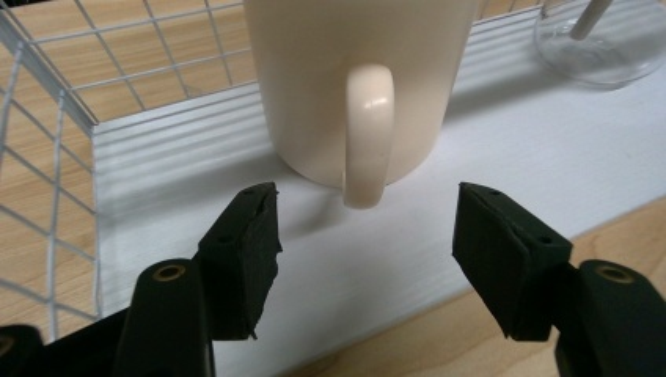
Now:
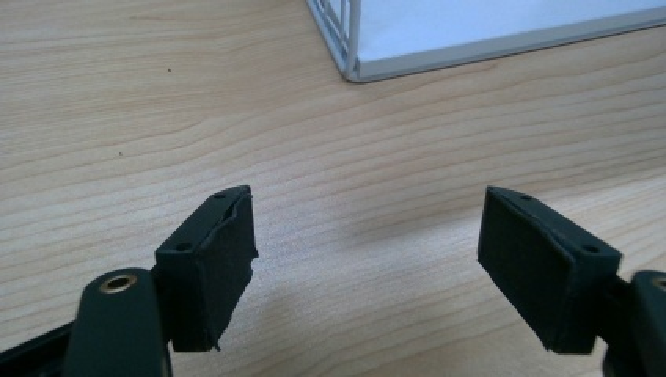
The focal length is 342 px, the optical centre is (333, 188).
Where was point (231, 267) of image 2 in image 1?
on the gripper
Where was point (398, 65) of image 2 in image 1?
out of view
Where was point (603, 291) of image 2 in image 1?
on the gripper
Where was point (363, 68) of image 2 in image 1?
out of view
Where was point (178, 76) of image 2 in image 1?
out of view
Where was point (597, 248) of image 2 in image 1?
on the gripper
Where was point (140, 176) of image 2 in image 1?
out of view
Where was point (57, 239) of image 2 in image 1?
out of view
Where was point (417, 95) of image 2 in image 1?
out of view
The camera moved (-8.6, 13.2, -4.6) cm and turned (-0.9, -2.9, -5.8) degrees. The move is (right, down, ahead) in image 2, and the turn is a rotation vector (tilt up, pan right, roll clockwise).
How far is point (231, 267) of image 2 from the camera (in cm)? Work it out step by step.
Match in image 1: it moves with the camera, so can't triangulate
Estimated depth ≈ 8.1 cm
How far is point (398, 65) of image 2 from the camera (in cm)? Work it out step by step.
Match in image 1: out of view, so can't triangulate
Estimated depth ≈ 16.8 cm
